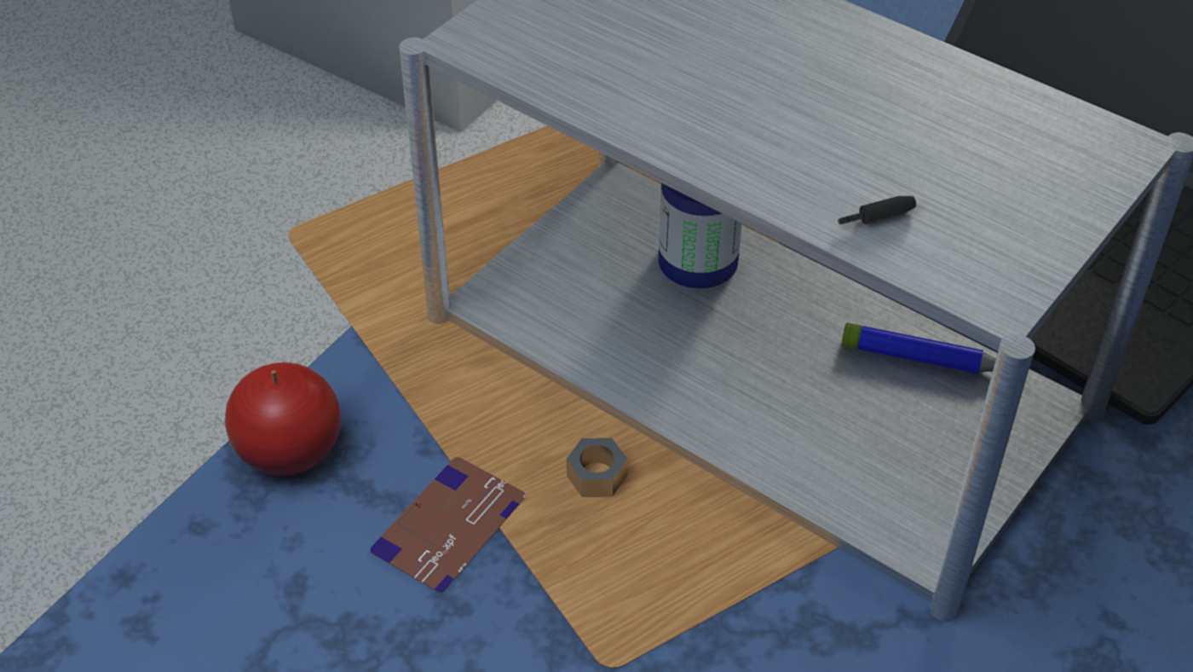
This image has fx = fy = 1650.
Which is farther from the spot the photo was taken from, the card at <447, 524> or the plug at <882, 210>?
The card.
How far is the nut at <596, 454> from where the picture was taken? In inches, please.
39.5 in.
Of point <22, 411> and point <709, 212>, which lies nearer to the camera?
Point <709, 212>.
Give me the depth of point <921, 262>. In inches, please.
32.1 in.
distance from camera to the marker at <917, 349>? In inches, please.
41.1 in.
